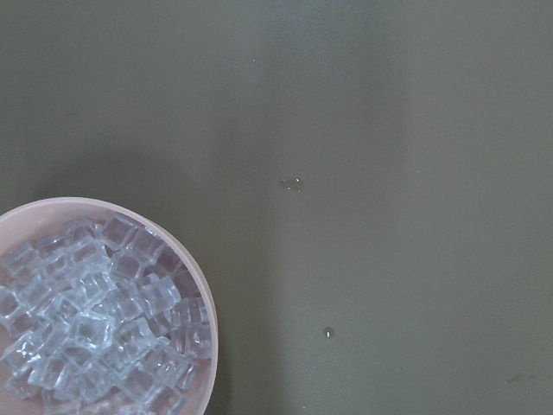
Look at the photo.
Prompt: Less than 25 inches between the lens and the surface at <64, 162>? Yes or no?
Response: Yes

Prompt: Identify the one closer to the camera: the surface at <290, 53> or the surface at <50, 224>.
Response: surface at <50, 224>

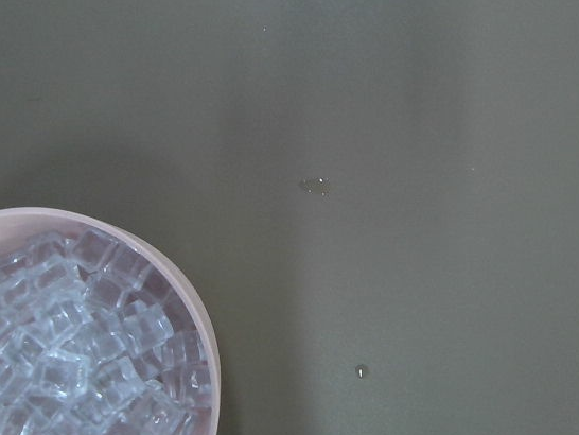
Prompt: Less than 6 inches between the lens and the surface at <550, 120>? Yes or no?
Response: No

